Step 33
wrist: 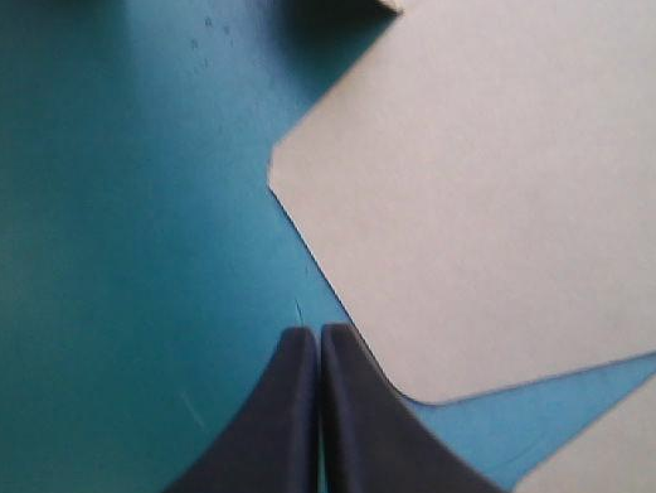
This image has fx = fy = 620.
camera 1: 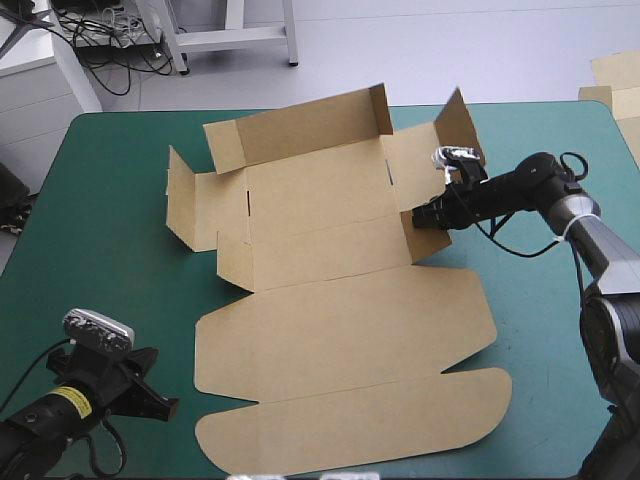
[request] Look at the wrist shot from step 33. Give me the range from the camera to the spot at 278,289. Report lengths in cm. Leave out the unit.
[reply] 25.7
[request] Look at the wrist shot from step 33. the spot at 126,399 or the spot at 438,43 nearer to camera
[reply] spot at 126,399
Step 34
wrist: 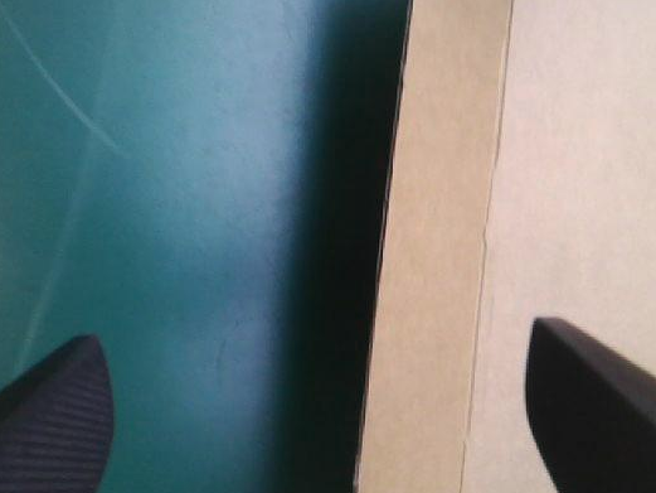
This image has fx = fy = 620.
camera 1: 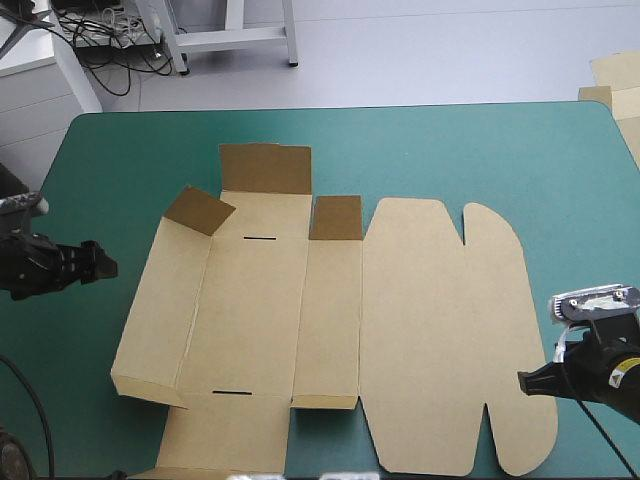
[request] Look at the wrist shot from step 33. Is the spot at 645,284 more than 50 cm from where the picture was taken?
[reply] nope
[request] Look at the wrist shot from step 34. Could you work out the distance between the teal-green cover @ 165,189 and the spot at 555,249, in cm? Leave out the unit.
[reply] 19.0
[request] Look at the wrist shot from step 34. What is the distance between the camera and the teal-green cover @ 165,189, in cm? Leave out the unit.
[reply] 26.0
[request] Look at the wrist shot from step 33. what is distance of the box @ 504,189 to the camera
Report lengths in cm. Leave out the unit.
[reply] 26.6
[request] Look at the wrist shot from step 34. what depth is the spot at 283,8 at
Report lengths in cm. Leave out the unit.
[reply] 27.5
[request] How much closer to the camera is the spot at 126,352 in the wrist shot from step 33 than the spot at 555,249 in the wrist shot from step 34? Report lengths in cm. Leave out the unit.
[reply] 6.1
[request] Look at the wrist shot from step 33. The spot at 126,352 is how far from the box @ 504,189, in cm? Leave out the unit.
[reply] 17.0
